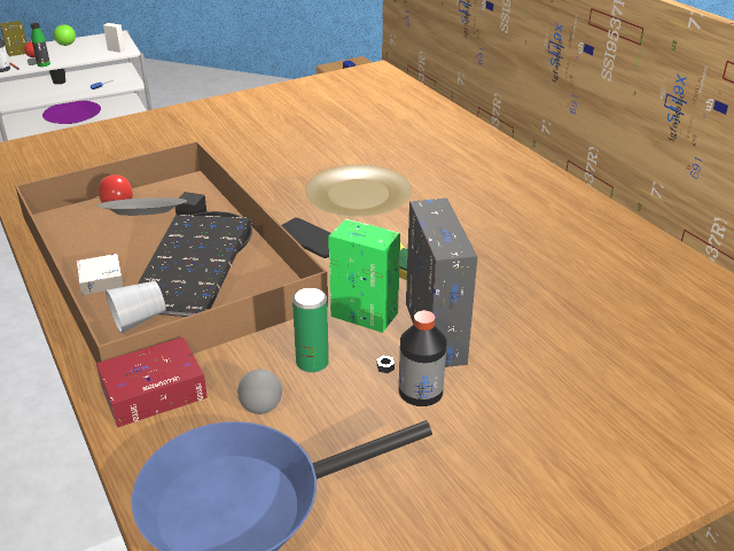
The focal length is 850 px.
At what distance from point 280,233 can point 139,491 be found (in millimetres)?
620

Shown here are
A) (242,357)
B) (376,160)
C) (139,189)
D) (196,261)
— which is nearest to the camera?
(242,357)

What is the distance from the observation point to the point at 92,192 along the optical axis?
5.885 ft

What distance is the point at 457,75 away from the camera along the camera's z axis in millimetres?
2177

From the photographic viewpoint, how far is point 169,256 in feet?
5.014

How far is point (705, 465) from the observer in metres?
1.194

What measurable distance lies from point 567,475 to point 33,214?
3.938 feet

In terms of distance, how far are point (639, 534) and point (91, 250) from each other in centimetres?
110.4

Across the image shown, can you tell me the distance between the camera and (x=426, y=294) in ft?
4.347

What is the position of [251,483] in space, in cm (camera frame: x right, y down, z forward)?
(-15.8, 28.5, 115.2)

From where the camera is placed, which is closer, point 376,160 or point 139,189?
point 139,189

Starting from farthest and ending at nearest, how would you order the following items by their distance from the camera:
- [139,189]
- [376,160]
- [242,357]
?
[376,160] > [139,189] > [242,357]

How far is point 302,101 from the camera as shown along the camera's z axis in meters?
2.235

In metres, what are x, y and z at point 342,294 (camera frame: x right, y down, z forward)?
(-0.042, 0.032, 1.427)

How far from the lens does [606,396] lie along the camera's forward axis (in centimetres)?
130.7

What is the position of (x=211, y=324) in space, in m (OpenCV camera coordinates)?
(-0.254, 0.080, 1.373)

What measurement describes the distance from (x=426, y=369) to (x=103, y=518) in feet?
4.428

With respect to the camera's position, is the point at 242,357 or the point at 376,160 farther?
the point at 376,160

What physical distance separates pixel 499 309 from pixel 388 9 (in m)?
1.216

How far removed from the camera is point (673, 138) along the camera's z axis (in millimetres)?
1613

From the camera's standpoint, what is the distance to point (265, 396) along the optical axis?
4.038 feet

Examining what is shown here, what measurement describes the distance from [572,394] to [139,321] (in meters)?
0.707
